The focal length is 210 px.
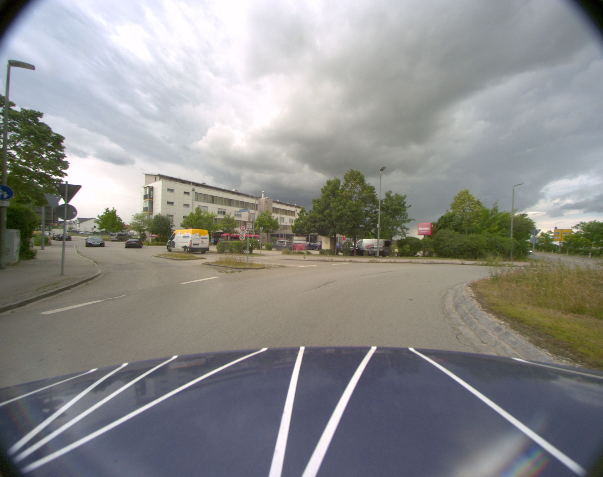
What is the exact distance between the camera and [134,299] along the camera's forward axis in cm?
581

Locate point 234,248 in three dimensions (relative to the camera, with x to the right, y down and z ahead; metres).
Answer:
(-6.98, 0.77, 21.56)

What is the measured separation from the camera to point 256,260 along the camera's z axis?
17.5 meters

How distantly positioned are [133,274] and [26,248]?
26.6 feet

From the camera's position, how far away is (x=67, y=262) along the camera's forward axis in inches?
491

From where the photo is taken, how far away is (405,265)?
16.2 metres

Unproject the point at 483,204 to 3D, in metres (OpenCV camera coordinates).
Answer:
(24.70, -4.93, 29.01)

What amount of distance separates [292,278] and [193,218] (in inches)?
1486

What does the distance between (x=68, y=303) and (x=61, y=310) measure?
2.05 feet

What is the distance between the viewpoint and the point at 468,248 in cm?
2062

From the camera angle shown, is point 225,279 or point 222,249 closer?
point 225,279

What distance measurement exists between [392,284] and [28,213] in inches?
757

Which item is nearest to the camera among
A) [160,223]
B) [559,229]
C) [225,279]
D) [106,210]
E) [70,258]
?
[225,279]

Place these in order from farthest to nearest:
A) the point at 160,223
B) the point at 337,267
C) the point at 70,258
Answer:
the point at 160,223 → the point at 70,258 → the point at 337,267

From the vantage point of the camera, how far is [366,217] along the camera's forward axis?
21.0m

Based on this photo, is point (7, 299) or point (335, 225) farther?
point (335, 225)

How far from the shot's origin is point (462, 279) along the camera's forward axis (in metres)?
10.0

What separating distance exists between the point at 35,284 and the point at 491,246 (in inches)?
1263

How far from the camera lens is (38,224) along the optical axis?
12022 millimetres

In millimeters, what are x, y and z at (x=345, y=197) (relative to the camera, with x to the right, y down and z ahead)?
(4164, -4211, 20417)

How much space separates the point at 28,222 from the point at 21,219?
0.32m

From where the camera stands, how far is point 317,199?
22.3 m

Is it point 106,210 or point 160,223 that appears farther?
point 106,210
